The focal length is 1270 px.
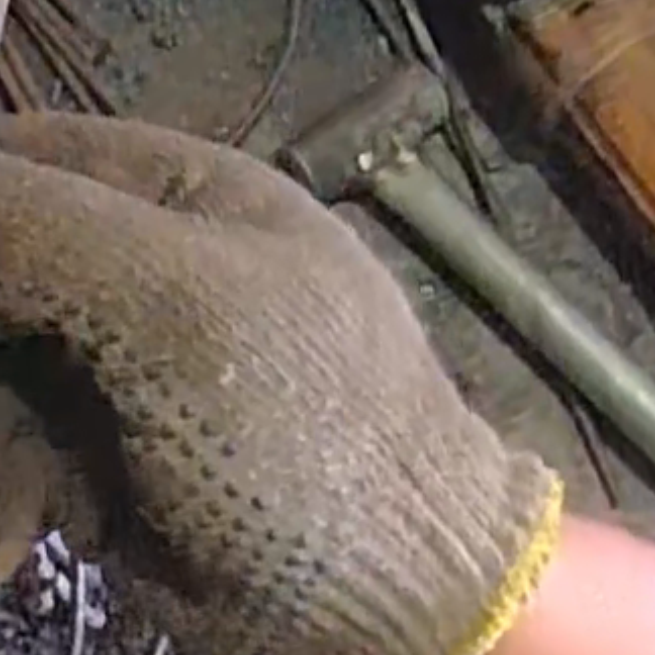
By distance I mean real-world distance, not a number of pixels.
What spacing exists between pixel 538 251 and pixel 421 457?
32.3 centimetres

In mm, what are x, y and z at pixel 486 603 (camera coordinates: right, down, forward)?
(28, 48, 220)

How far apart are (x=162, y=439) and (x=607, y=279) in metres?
0.346

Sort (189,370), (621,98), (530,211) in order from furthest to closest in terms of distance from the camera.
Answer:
(530,211), (621,98), (189,370)

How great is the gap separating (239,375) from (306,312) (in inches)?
0.72

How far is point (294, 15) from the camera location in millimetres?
576

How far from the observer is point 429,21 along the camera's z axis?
1.914 ft

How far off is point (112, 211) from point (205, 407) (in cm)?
3.5

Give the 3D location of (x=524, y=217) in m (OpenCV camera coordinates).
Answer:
(0.081, -0.045, 0.532)

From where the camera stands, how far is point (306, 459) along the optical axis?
20.4cm

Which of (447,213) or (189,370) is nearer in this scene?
(189,370)

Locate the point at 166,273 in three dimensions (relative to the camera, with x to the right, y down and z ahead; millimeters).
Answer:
(-25, -8, 201)

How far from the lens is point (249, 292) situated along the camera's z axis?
0.204 m

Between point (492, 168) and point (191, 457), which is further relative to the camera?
point (492, 168)

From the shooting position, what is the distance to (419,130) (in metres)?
0.522

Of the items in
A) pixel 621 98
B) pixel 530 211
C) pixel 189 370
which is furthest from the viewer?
pixel 530 211

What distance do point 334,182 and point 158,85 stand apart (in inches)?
3.88

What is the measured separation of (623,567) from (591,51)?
282 mm

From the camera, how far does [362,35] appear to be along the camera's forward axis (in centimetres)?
56.9

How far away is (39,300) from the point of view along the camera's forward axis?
0.665 ft

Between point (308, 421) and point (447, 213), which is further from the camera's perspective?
point (447, 213)

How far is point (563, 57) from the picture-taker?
486mm

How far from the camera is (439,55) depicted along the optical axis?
1.833ft
